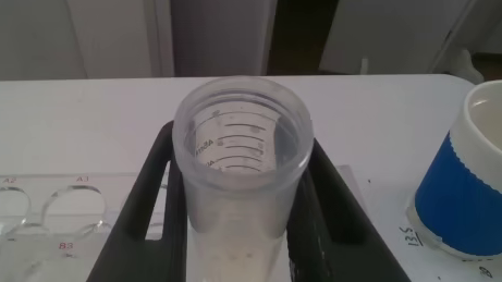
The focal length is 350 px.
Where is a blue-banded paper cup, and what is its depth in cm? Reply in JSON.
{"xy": [480, 210], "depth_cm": 18.8}
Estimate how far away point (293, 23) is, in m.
1.771
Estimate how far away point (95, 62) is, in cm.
100.1
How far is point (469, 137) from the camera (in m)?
0.184
